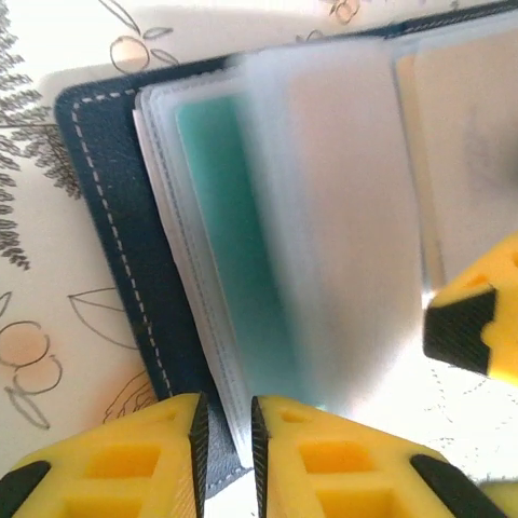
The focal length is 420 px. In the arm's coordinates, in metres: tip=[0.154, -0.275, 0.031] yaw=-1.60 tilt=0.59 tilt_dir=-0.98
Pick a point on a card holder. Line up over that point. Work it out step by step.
Card holder: pixel (105, 228)
Going straight down, the gripper lands at: (207, 393)
Gap right in the picture ≈ -0.023 m
Gap up in the picture ≈ 0.041 m
Picture right, in the arm's axes = (cos(yaw), sin(yaw)) = (cos(-1.60), sin(-1.60)) = (-0.029, -1.000)
Picture up, in the arm's axes = (-sin(yaw), cos(yaw)) = (1.000, -0.029)
Move = gap right * picture right + gap up * picture up = -0.023 * (-0.029, -1.000) + 0.041 * (1.000, -0.029) = (0.042, 0.022) m
Goal = tip + move = (0.154, -0.275) + (0.042, 0.022) = (0.196, -0.253) m
Distance to move = sqrt(0.042^2 + 0.022^2) = 0.047 m
Lined up before the move (within 0.02 m)? 0.047 >= 0.02, so no
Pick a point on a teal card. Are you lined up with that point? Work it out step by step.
Teal card: pixel (219, 215)
Going straight down, the gripper lands at: (207, 393)
Gap right in the picture ≈ 0.002 m
Gap up in the picture ≈ 0.044 m
Picture right, in the arm's axes = (cos(yaw), sin(yaw)) = (cos(-1.60), sin(-1.60)) = (-0.029, -1.000)
Picture up, in the arm's axes = (-sin(yaw), cos(yaw)) = (1.000, -0.029)
Move = gap right * picture right + gap up * picture up = 0.002 * (-0.029, -1.000) + 0.044 * (1.000, -0.029) = (0.044, -0.003) m
Goal = tip + move = (0.154, -0.275) + (0.044, -0.003) = (0.198, -0.278) m
Distance to move = sqrt(0.044^2 + (-0.003)^2) = 0.044 m
Lined up (within 0.02 m)? 0.044 >= 0.02, so no
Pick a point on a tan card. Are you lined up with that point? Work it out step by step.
Tan card: pixel (472, 162)
Going straight down, the gripper lands at: (207, 393)
Gap right in the picture ≈ 0.096 m
Gap up in the picture ≈ 0.060 m
Picture right, in the arm's axes = (cos(yaw), sin(yaw)) = (cos(-1.60), sin(-1.60)) = (-0.029, -1.000)
Picture up, in the arm's axes = (-sin(yaw), cos(yaw)) = (1.000, -0.029)
Move = gap right * picture right + gap up * picture up = 0.096 * (-0.029, -1.000) + 0.060 * (1.000, -0.029) = (0.057, -0.098) m
Goal = tip + move = (0.154, -0.275) + (0.057, -0.098) = (0.211, -0.373) m
Distance to move = sqrt(0.057^2 + (-0.098)^2) = 0.113 m
Lined up (within 0.02 m)? 0.113 >= 0.02, so no
